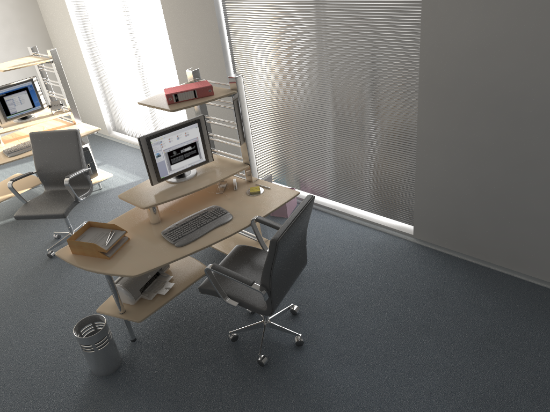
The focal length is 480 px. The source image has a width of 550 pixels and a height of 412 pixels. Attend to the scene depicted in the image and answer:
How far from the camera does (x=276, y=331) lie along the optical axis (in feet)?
11.0

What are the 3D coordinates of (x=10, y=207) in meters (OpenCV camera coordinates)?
(-3.04, 0.02, 5.47)

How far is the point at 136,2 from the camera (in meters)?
5.34

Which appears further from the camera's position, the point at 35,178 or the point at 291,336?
the point at 35,178

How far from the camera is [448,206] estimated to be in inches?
144

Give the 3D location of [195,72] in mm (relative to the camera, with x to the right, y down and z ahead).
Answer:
(-603, -1008, 3598)

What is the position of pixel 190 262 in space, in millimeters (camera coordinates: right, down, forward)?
(-651, 435, 3691)

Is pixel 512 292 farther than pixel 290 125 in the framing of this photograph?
No

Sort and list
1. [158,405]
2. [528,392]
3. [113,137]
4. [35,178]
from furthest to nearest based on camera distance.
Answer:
[113,137] → [35,178] → [158,405] → [528,392]

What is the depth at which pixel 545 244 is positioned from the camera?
3276 mm

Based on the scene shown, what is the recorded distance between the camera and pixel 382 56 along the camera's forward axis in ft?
11.5

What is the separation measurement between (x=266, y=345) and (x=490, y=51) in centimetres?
237

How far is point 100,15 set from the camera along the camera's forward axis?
573 centimetres

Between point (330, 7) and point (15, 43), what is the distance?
4.87m

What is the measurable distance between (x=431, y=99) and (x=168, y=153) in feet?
6.19

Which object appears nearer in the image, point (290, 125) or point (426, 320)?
point (426, 320)

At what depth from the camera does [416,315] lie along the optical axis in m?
3.32

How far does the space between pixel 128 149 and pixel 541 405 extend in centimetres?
554

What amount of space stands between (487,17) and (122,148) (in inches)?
199

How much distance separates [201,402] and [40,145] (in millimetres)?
2880

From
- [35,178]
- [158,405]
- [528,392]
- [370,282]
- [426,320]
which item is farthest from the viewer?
[35,178]

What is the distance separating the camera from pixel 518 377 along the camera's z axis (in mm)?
2803

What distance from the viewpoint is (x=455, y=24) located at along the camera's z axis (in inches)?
118
